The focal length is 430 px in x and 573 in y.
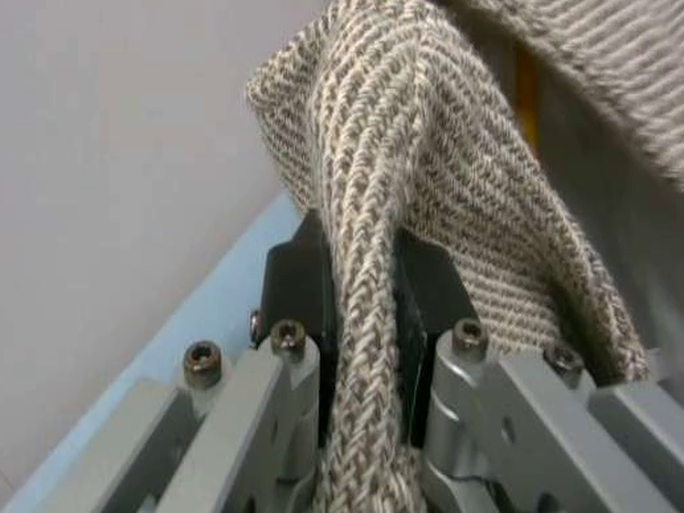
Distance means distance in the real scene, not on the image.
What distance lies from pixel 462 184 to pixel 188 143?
489mm

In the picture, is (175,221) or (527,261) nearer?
(527,261)

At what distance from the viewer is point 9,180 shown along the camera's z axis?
387 millimetres

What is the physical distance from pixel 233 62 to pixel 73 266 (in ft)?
1.002

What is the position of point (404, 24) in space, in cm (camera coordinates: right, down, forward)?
(1.8, -5.1, 12.5)

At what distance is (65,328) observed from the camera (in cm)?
44.1

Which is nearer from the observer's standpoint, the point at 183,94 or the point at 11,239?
the point at 11,239

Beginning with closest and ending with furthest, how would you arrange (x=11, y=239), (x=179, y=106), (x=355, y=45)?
(x=355, y=45)
(x=11, y=239)
(x=179, y=106)

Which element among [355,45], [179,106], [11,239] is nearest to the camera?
[355,45]

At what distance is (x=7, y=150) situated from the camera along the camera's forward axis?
384 millimetres

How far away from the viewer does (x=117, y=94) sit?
0.469 meters

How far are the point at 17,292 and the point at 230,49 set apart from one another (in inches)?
14.24

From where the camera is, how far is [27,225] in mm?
403

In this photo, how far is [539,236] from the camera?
14.5 cm

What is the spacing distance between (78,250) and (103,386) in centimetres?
12.3

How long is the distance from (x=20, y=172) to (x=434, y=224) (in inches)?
17.10

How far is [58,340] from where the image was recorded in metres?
0.437

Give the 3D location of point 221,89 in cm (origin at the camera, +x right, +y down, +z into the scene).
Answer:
(-17.2, -17.9, 59.2)

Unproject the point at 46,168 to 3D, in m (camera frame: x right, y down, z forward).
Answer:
(-0.305, -0.068, 0.414)

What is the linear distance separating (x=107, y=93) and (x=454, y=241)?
45.9 centimetres

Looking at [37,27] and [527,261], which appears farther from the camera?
[37,27]

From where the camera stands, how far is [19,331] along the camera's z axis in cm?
40.7

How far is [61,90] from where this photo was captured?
420 mm
